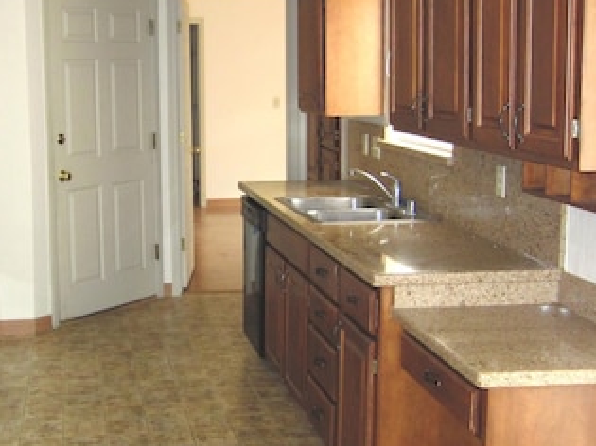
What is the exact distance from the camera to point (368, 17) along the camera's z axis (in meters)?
4.58

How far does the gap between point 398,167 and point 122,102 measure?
82.4 inches

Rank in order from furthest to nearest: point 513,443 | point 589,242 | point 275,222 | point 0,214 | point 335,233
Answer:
point 0,214 → point 275,222 → point 335,233 → point 589,242 → point 513,443

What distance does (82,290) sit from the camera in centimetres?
581

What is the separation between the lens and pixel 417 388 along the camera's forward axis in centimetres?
312

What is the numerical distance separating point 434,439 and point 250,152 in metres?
7.25

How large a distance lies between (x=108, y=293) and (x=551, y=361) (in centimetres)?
393

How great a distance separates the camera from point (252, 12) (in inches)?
391

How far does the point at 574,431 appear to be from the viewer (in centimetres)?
250

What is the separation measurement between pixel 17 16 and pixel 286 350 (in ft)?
7.91

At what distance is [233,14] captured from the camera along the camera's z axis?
9867 millimetres

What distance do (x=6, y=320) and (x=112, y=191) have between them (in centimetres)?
101

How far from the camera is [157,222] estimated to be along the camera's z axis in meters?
6.34

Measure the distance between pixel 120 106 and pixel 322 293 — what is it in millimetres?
2663

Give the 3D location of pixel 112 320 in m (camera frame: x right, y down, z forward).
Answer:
(-1.10, 0.58, 5.82)

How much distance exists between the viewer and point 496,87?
111 inches

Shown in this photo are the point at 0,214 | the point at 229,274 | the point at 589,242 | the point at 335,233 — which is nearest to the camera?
the point at 589,242

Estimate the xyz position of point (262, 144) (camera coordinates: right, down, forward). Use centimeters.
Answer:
(-37, -81, 1023)

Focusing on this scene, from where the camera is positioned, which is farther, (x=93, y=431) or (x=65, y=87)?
(x=65, y=87)

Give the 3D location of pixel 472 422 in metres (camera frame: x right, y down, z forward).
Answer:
(0.42, 0.49, 2.50)

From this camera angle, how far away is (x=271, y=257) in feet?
14.9

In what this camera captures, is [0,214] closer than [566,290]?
No

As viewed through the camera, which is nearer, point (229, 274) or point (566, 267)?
point (566, 267)
